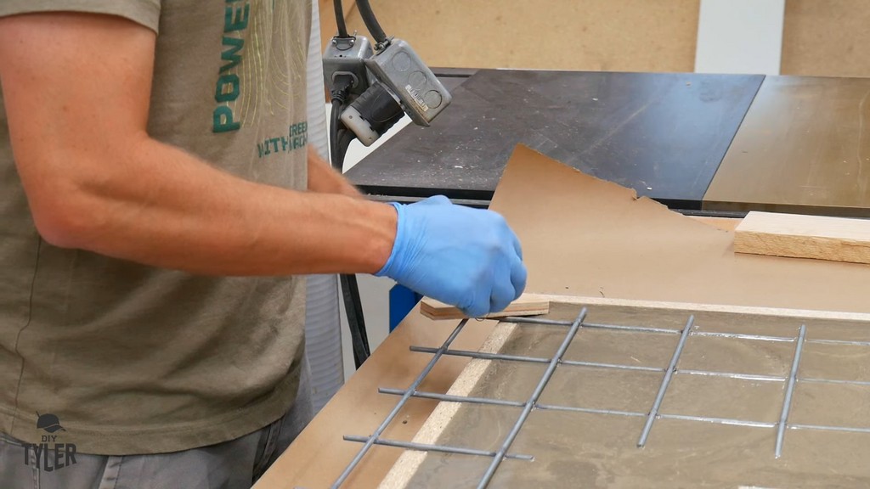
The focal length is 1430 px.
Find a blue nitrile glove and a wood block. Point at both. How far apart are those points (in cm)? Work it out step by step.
Blue nitrile glove: pixel (456, 255), depth ≈ 113.1 cm
Wood block: pixel (510, 311), depth ≈ 118.2 cm
Difference across the image ≈ 6.5 cm
Depth difference = 118.2 - 113.1 = 5.1 cm
Distance = √(difference across the image² + depth difference²) = √(6.5² + 5.1²) = 8.3 cm
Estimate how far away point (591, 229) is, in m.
1.329
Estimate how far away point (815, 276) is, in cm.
124.6
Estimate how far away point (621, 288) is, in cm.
124.7
